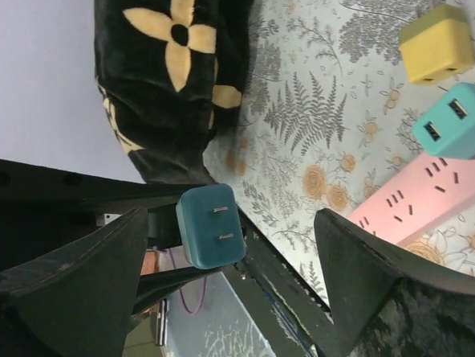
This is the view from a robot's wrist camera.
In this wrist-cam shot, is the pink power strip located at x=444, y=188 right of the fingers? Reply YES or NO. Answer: YES
